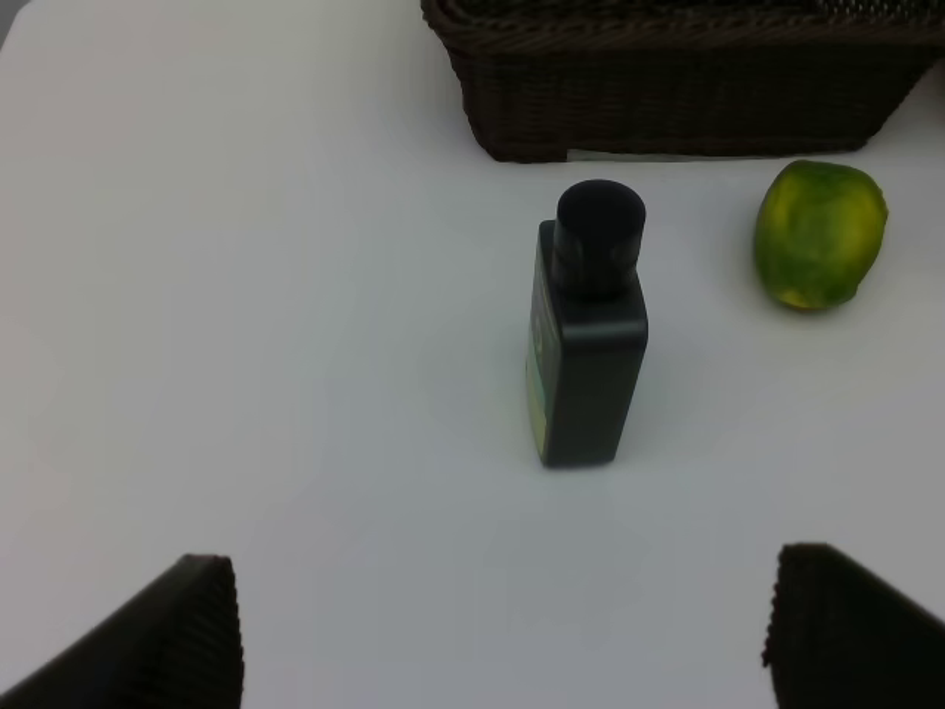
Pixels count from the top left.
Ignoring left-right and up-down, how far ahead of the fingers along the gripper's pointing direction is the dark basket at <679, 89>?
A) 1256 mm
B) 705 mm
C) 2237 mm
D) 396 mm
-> D
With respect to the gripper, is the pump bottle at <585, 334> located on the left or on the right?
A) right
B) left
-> A
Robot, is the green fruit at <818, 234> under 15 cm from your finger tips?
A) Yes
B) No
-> B
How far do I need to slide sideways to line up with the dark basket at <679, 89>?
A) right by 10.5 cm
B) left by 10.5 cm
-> A
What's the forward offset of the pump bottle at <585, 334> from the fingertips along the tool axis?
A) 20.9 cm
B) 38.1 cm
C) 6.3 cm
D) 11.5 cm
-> A
